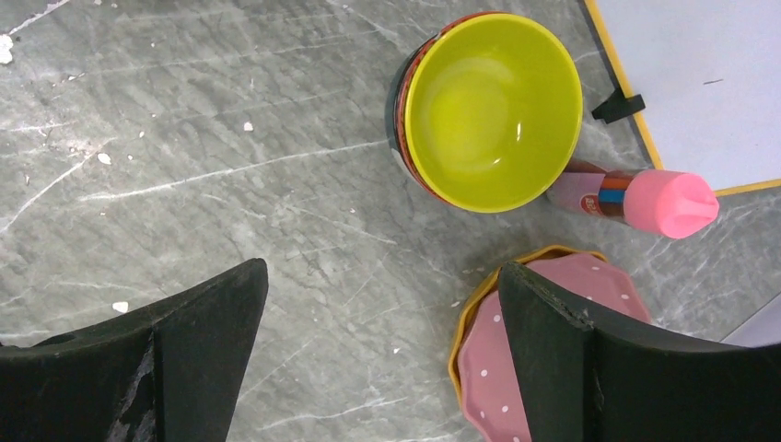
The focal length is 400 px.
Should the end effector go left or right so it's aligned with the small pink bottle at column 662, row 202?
right
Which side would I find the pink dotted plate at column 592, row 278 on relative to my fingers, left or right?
right
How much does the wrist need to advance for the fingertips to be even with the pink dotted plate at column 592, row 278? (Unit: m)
0.112 metres
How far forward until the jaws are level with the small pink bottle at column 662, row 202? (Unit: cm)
8.5 centimetres
